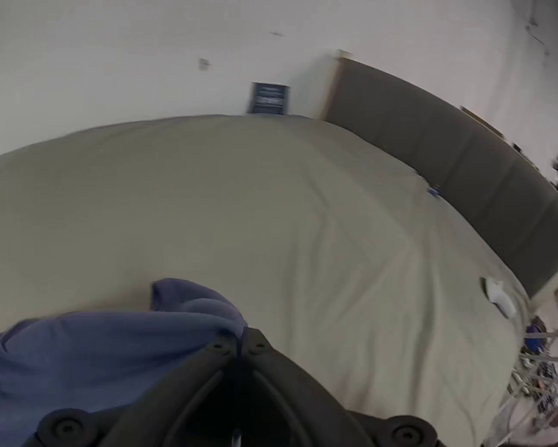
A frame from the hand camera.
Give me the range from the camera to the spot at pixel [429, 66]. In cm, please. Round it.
141
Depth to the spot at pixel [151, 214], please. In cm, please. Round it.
36
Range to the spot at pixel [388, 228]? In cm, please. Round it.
51
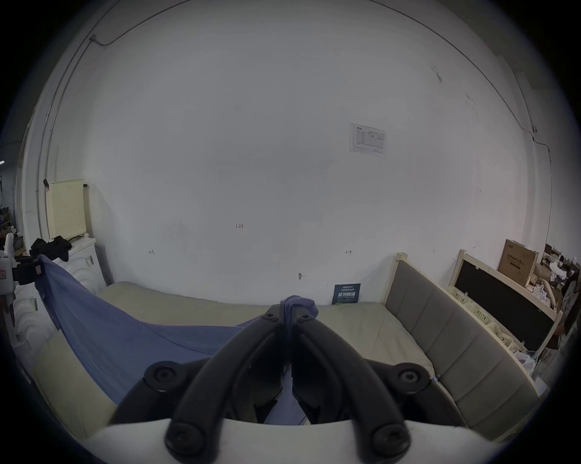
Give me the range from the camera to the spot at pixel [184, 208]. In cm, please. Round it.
83
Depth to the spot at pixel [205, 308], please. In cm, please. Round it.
86
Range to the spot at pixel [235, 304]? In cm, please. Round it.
94
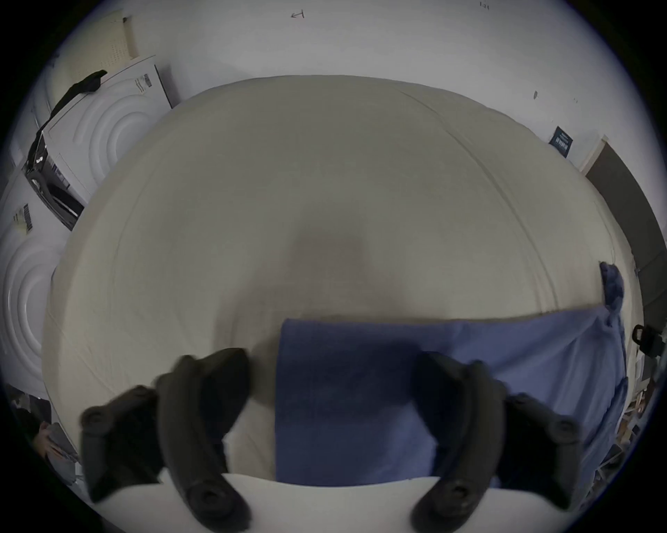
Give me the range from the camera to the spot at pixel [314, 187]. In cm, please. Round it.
15
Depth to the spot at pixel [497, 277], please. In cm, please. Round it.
12
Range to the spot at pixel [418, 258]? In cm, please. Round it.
12
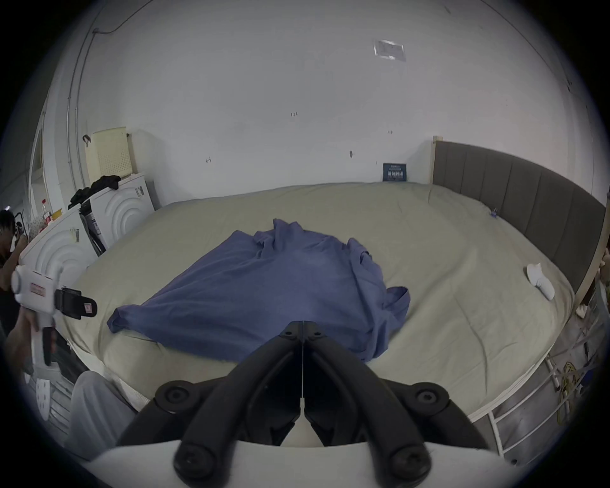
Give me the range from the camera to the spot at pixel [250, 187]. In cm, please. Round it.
117
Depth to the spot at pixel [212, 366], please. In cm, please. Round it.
20
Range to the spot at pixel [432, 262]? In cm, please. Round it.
35
